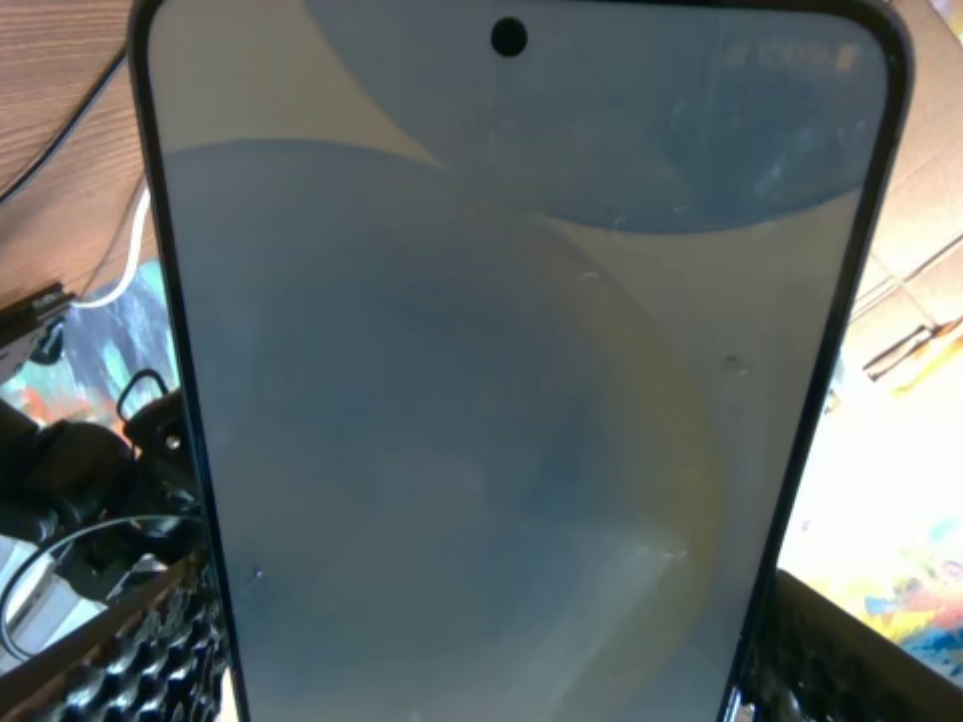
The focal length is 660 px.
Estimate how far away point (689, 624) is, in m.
0.09
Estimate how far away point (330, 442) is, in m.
0.08
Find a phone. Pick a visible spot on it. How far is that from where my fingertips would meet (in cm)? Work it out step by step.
Where the fingertips would meet: pixel (493, 592), depth ≈ 9.5 cm
Phone: pixel (518, 201), depth ≈ 6.7 cm
Ahead = object depth - fingertip depth = 6.7 - 9.5 = -2.8 cm
Right of the fingertips ≈ 0.3 cm
Down from the fingertips ≈ -5.0 cm
Total distance = sqrt(ahead^2 + right^2 + down^2) = sqrt((-2.8)^2 + 0.3^2 + (-5.0)^2) = 5.7 cm
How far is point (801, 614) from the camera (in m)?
0.08
